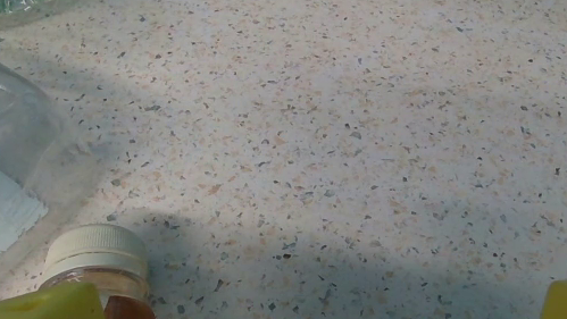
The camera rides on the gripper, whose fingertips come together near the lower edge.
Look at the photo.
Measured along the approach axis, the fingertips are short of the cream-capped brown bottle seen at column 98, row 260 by 43 millimeters.
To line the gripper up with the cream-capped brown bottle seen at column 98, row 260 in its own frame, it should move 72 millimeters to the left and 26 millimeters down.
